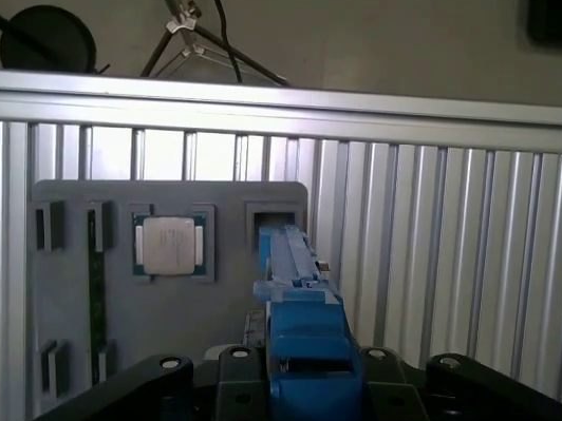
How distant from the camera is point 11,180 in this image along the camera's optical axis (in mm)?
305

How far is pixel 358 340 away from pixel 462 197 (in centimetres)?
14.4

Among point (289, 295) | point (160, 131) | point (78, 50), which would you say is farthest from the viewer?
point (78, 50)

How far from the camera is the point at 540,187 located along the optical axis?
0.346 m

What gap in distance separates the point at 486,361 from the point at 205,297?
0.242m

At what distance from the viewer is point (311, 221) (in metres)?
0.331

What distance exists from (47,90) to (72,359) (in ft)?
0.680

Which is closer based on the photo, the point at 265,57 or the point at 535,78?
the point at 265,57

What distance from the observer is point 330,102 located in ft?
1.054

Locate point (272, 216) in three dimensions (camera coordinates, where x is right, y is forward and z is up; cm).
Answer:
(-0.7, 31.4, -0.5)

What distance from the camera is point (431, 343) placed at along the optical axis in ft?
1.151

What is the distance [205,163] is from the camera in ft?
1.041

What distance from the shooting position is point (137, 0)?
1.080 meters

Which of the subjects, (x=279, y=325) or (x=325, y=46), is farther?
(x=325, y=46)

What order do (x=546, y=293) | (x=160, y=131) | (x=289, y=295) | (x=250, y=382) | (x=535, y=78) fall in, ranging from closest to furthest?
(x=250, y=382) → (x=289, y=295) → (x=160, y=131) → (x=546, y=293) → (x=535, y=78)

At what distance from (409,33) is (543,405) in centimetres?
123.1

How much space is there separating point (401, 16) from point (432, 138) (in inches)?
38.23

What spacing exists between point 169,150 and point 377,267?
190 millimetres

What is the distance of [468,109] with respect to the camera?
0.333m

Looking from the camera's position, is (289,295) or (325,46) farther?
(325,46)

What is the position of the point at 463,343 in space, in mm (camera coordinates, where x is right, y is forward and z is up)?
(152, 354, -111)

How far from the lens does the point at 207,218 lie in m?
0.309

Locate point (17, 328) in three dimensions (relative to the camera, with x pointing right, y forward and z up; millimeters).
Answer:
(-207, 317, -93)
